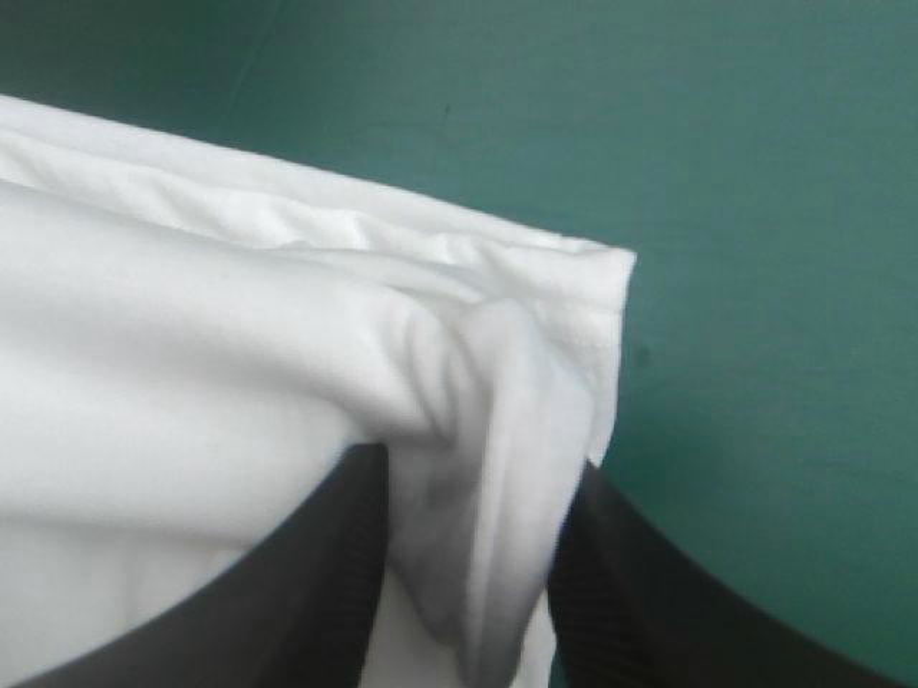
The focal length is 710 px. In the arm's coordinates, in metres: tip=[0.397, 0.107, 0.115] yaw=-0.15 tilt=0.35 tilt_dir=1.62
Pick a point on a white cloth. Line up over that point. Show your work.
White cloth: pixel (224, 316)
Spot straight below the gripper: (466, 497)
Gap right in the image ~ -0.043 m
Gap up in the image ~ 0.030 m
Image right, in the arm's axes = (cos(yaw), sin(yaw)) = (cos(-0.15), sin(-0.15)) = (0.989, -0.149)
Image up, in the arm's axes = (-sin(yaw), cos(yaw)) = (0.149, 0.989)
Move = gap right * image right + gap up * image up = -0.043 * (0.989, -0.149) + 0.030 * (0.149, 0.989) = (-0.038, 0.036) m
Goal = tip + move = (0.397, 0.107) + (-0.038, 0.036) = (0.359, 0.143) m
Length of the move = sqrt((-0.038)**2 + 0.036**2) = 0.052 m
Lined up before moving (within 0.02 m)? 0.052 >= 0.02, so no
